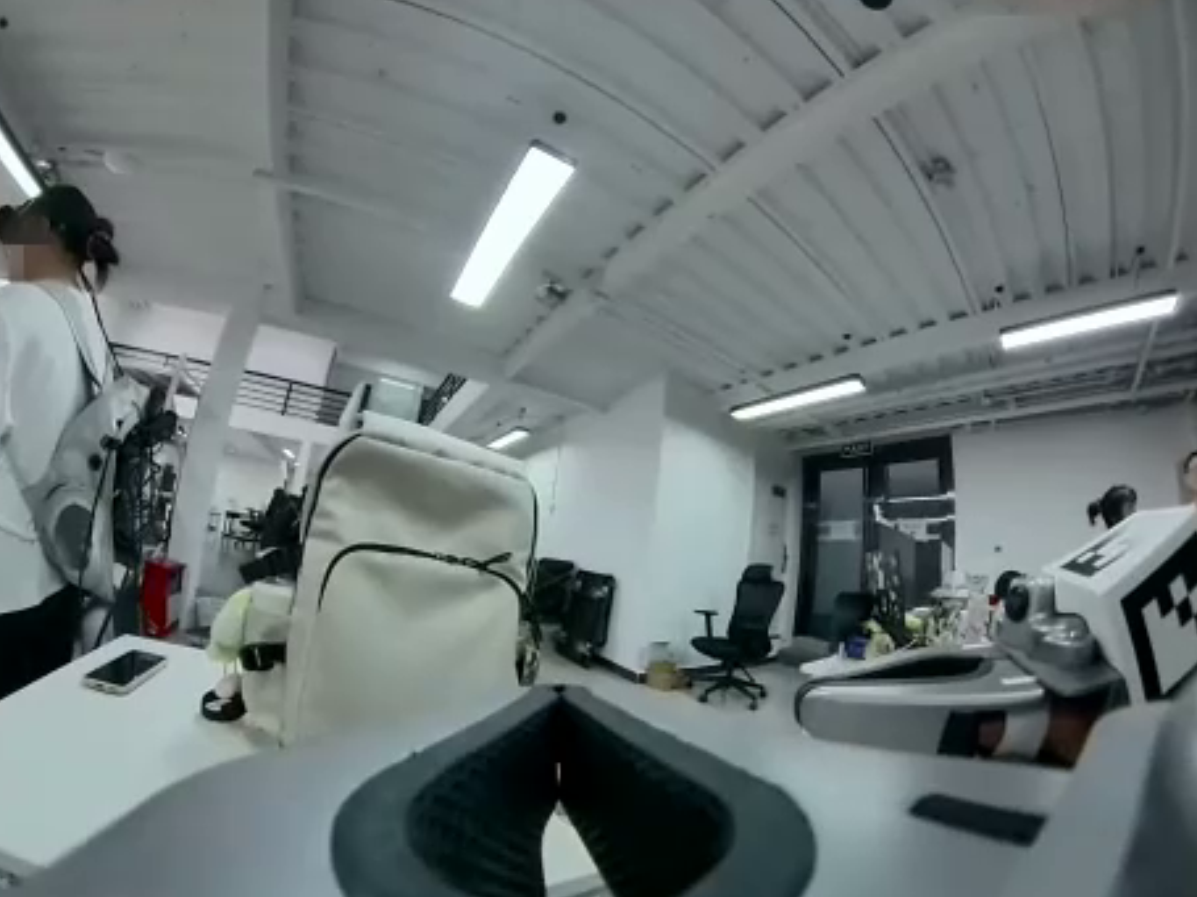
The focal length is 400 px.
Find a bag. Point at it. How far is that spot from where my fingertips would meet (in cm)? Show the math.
Where the fingertips would meet: pixel (579, 680), depth ~ 11.0 cm
Bag: pixel (419, 522), depth ~ 48.2 cm
Forward = object depth - fingertip depth = 48.2 - 11.0 = 37.2 cm
Right of the fingertips ~ -17.4 cm
Down from the fingertips ~ -2.4 cm
Distance = sqrt(forward**2 + right**2 + down**2) = sqrt(37.2**2 + (-17.4)**2 + (-2.4)**2) = 41.1 cm
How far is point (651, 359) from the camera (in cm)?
345.3
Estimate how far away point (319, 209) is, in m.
1.969
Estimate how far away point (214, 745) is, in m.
0.336
